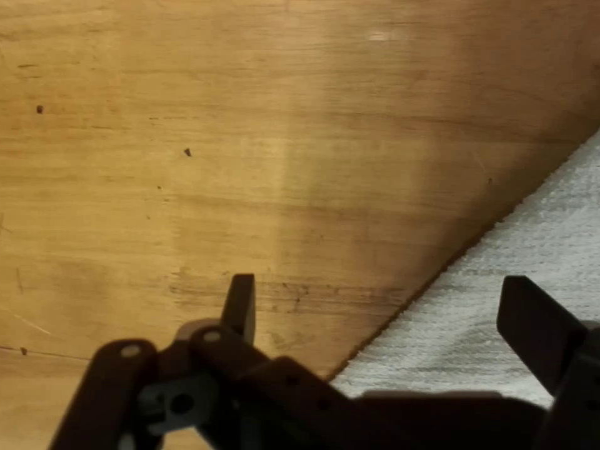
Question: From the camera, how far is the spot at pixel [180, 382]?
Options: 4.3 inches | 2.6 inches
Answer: 4.3 inches

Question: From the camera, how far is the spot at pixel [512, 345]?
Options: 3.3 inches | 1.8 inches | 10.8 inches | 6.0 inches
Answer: 6.0 inches

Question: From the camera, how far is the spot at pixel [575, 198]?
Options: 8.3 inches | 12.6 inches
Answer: 8.3 inches

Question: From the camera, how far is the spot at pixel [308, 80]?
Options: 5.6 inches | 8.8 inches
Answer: 8.8 inches

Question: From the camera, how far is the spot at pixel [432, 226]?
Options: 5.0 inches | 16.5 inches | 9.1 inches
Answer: 9.1 inches

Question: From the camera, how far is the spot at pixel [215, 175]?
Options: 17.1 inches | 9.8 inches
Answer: 9.8 inches

